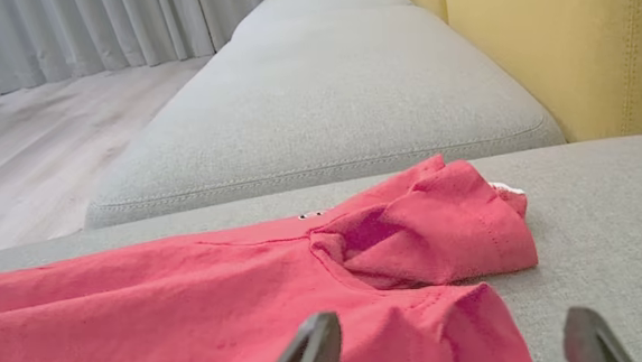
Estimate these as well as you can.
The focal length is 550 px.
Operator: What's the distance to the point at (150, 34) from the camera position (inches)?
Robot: 144.2 inches
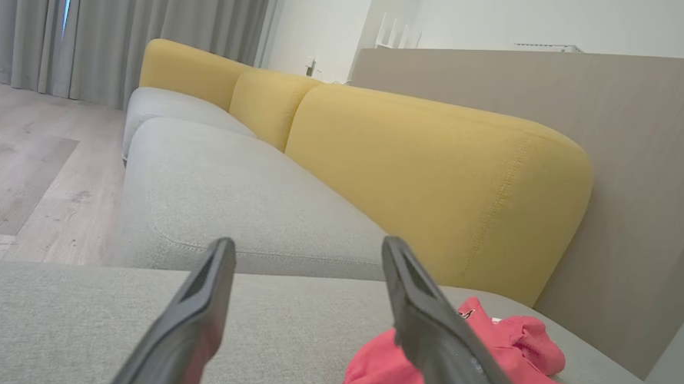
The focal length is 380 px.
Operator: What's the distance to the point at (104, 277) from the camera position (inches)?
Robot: 12.8 inches
